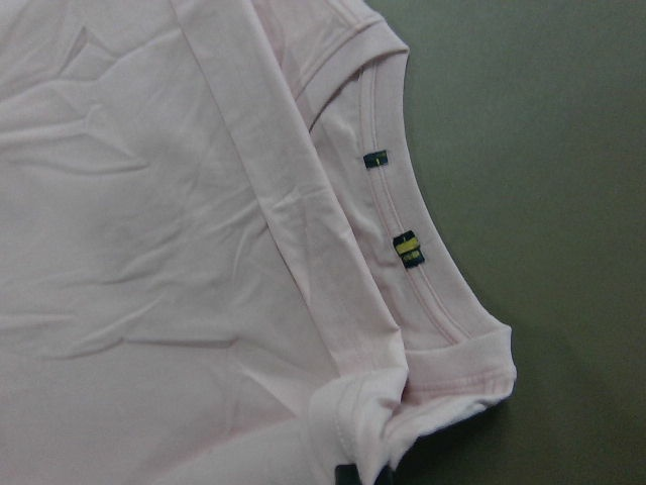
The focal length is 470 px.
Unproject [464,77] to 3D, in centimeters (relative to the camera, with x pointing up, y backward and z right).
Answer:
(8.5, -24.4, 7.3)

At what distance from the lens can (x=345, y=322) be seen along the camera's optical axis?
249 millimetres

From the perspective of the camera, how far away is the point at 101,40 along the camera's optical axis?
0.954ft

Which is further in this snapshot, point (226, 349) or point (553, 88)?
point (226, 349)

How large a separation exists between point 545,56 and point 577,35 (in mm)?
18

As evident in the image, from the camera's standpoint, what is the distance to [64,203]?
29.3cm

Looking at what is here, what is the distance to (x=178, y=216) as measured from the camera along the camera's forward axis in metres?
0.275

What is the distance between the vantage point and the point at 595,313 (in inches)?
8.89

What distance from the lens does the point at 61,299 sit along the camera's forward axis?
290 mm

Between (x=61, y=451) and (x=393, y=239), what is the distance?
0.240 meters

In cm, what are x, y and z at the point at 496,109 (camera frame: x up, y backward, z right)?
(6.7, -24.0, 8.8)

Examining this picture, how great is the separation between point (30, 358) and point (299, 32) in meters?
0.258

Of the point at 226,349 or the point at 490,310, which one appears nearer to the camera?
the point at 490,310

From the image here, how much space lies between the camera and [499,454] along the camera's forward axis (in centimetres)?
23.2

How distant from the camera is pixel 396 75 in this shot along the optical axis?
25.2 cm

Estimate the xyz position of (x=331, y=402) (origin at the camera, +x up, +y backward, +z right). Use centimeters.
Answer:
(-7.3, -21.1, 0.3)

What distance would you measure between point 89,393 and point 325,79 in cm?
23.3

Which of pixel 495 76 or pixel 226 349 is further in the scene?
pixel 226 349

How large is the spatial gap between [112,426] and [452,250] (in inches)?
8.82

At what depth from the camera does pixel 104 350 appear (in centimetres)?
28.1

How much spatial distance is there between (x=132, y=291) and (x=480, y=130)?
0.713ft
